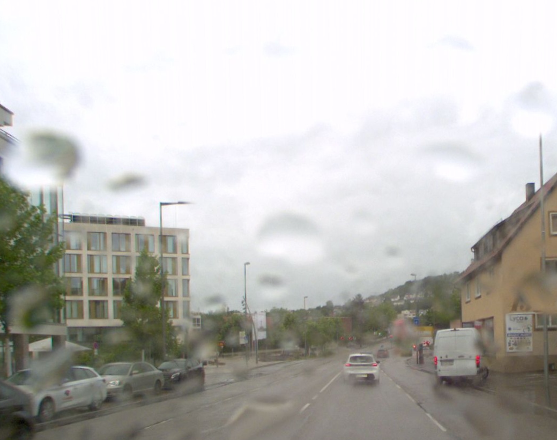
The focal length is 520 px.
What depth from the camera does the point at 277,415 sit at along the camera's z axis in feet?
39.7

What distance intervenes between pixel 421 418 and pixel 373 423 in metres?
1.17

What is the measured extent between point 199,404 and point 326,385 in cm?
782

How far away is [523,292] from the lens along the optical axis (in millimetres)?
28211

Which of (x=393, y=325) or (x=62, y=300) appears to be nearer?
(x=62, y=300)

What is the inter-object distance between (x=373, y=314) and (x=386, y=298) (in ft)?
7.62

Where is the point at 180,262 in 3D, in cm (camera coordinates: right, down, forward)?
(-1440, 669, 8282)

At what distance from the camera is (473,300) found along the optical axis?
36.4 metres

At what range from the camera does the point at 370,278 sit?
58179 millimetres

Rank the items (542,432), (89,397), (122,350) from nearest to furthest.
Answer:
(542,432) → (89,397) → (122,350)

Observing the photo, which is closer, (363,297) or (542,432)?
(542,432)

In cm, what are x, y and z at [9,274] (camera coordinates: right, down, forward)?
(-1006, 222, 2168)

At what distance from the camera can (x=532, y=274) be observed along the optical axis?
2835cm

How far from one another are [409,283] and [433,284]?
8.91 feet

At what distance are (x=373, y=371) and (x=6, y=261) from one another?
15.4 metres

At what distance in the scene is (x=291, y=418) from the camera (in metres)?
11.3

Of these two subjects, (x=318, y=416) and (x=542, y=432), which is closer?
(x=542, y=432)

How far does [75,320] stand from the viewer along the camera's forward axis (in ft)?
255

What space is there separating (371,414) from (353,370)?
1105 centimetres

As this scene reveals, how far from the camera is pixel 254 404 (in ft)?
49.7

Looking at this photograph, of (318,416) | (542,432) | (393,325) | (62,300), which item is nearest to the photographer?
(542,432)

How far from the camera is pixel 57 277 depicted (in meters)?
23.0

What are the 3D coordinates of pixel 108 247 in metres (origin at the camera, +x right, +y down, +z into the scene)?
(-24.08, 4.57, 81.09)
